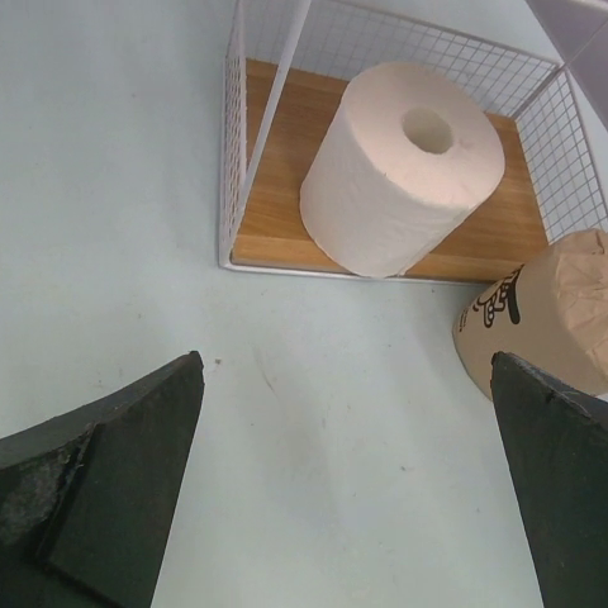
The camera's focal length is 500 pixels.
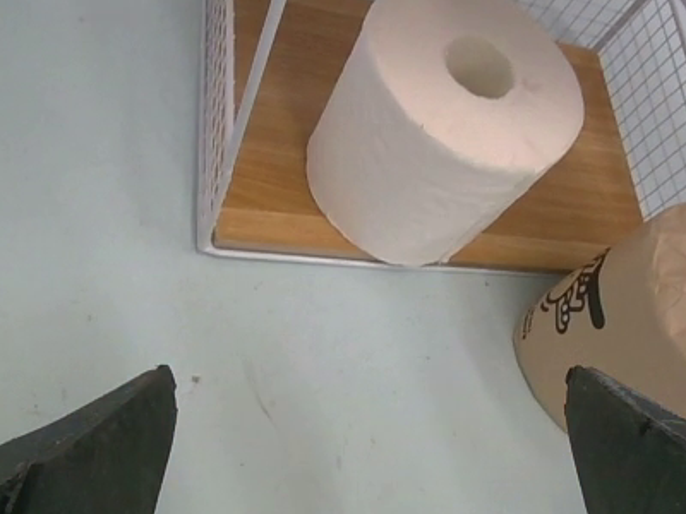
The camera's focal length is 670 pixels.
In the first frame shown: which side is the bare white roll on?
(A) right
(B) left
(A)
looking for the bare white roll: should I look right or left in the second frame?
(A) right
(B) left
(A)
